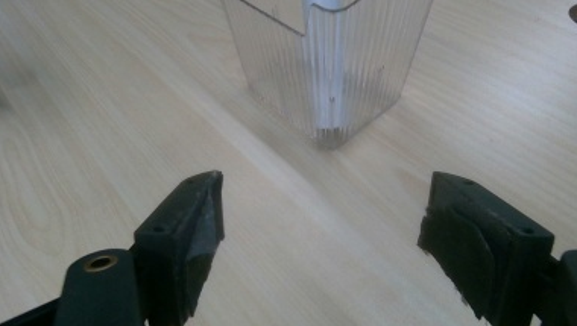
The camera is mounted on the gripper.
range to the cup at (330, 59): 16.3 cm
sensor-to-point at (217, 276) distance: 18.8 cm
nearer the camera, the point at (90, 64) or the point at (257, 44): the point at (257, 44)
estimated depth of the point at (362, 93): 20.1 cm
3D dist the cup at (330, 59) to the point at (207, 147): 11.9 cm
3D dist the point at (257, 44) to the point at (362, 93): 7.3 cm
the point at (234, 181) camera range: 22.4 cm
